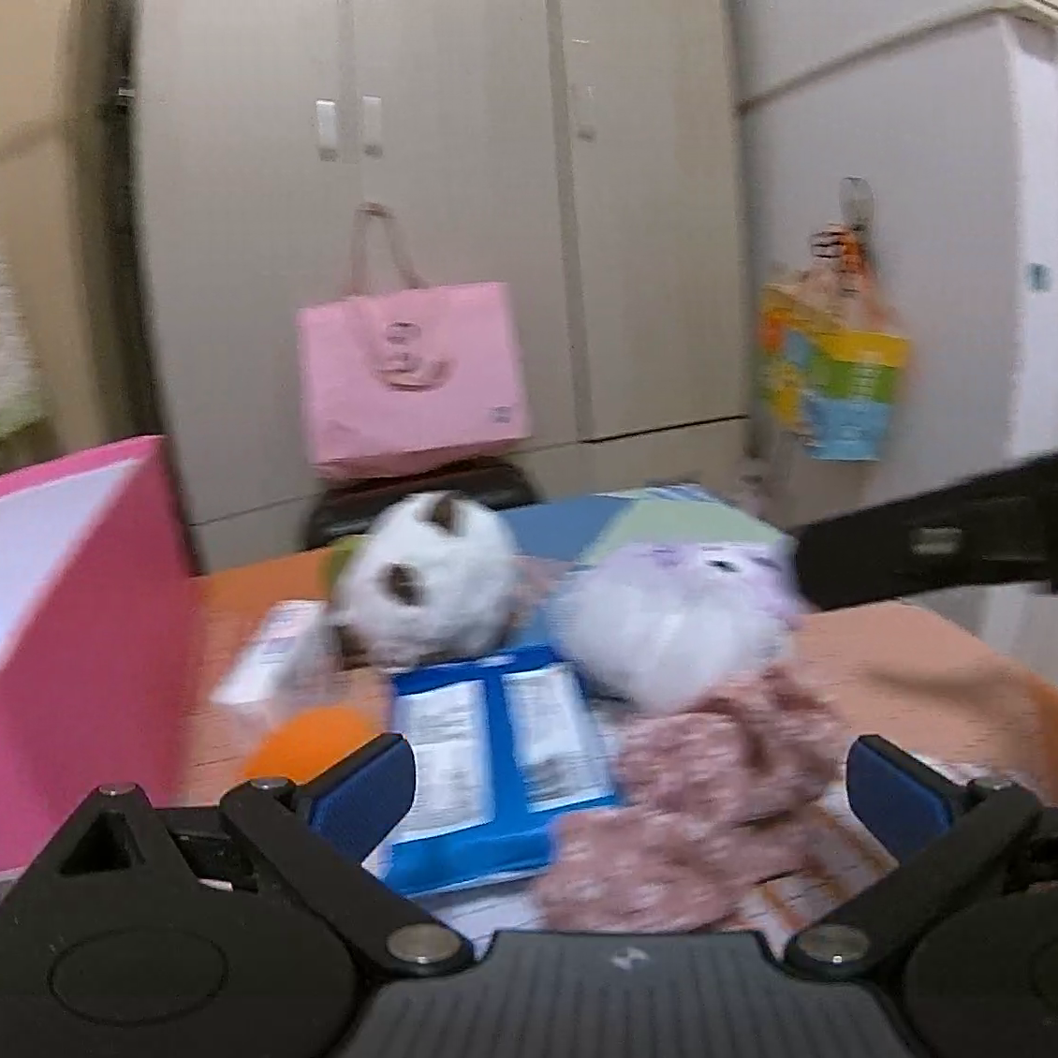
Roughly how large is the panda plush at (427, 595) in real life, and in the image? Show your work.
True size ≈ 7.5 cm
Opposite edges: (410, 497), (439, 661)
Apparent size = sqrt((439 - 410)^2 + (661 - 497)^2) = 167 px
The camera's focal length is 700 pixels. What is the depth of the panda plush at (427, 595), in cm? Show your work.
Distance = focal length * true size / apparent size = 700 * 7.5 / 167 = 31.4 cm
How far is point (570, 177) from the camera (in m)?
1.032
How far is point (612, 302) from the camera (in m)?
1.151
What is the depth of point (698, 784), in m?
0.183
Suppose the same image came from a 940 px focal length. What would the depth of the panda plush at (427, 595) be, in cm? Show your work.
Distance = focal length * true size / apparent size = 940 * 7.5 / 167 = 42.2 cm
